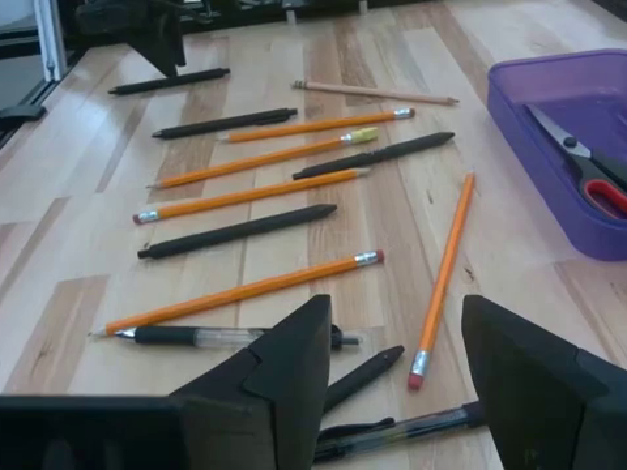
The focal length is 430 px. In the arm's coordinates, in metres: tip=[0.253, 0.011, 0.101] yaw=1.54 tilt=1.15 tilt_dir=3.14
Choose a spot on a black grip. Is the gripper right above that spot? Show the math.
Black grip: pixel (149, 334)
Where the gripper would land: (399, 461)
Offset right in the image ≈ -0.140 m
Offset up in the image ≈ 0.069 m
Image right, in the arm's axes = (cos(yaw), sin(yaw)) = (cos(1.54), sin(1.54)) = (0.031, 1.000)
Image up, in the arm's axes = (-sin(yaw), cos(yaw)) = (-1.000, 0.031)
Move = offset right · image right + offset up · image up = -0.140 · (0.031, 1.000) + 0.069 · (-1.000, 0.031) = (-0.073, -0.138) m
Goal = tip + move = (0.253, 0.011) + (-0.073, -0.138) = (0.180, -0.127) m
Distance to move = √((-0.073)² + (-0.138)²) = 0.156 m
Lined up (within 0.02 m)? 0.156 ≥ 0.02, so no
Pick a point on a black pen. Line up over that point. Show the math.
Black pen: pixel (430, 141)
Where the gripper would land: (399, 461)
Offset right in the image ≈ 0.043 m
Offset up in the image ≈ 0.250 m
Image right, in the arm's axes = (cos(yaw), sin(yaw)) = (cos(1.54), sin(1.54)) = (0.031, 1.000)
Image up, in the arm's axes = (-sin(yaw), cos(yaw)) = (-1.000, 0.031)
Move = offset right · image right + offset up · image up = 0.043 · (0.031, 1.000) + 0.250 · (-1.000, 0.031) = (-0.249, 0.051) m
Goal = tip + move = (0.253, 0.011) + (-0.249, 0.051) = (0.004, 0.062) m
Distance to move = √((-0.249)² + 0.051²) = 0.254 m
Already lined up (within 0.02 m)? 0.254 ≥ 0.02, so no
